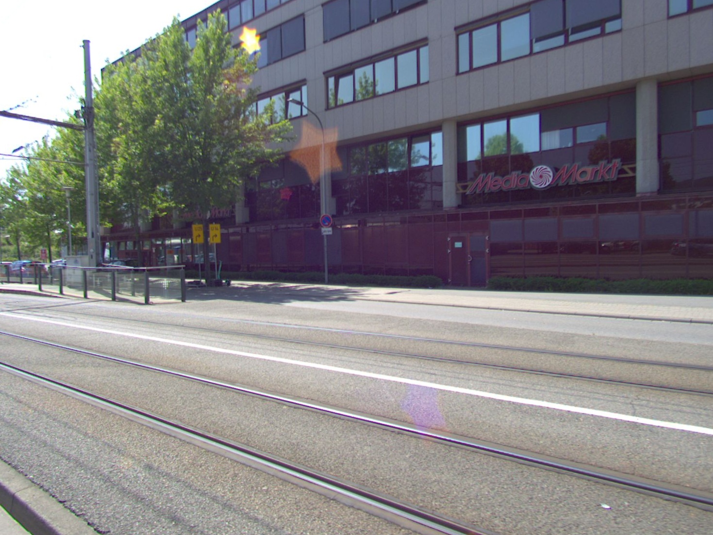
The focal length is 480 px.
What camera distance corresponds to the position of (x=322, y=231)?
25.0m

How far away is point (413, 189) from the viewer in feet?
80.0

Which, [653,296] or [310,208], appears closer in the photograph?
[653,296]

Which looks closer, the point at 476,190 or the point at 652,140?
the point at 652,140

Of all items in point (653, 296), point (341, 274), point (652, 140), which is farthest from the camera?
point (341, 274)

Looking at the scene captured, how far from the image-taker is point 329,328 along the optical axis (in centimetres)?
822

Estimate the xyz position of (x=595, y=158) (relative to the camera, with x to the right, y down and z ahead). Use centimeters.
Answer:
(919, -412, 1963)

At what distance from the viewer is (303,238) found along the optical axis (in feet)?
84.5

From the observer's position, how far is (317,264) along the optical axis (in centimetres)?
2520

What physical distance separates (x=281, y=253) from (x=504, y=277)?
485 inches

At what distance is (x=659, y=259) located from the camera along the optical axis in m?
16.9

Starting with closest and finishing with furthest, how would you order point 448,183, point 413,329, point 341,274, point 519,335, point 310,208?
point 519,335, point 413,329, point 448,183, point 341,274, point 310,208

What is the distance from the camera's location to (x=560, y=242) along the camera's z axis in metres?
18.5

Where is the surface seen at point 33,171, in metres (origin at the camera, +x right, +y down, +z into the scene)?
(-21.20, -6.15, 29.90)

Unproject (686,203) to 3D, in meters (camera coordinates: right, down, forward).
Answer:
(10.40, -2.00, 16.39)

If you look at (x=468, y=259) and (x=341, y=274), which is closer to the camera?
(x=468, y=259)

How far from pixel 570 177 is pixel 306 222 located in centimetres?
1304

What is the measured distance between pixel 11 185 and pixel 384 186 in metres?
27.8

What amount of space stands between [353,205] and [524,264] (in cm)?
1037

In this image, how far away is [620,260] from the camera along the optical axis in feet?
57.5

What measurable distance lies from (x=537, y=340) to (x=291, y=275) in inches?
770

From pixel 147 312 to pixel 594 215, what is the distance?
1516cm

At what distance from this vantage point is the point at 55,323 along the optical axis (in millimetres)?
9987
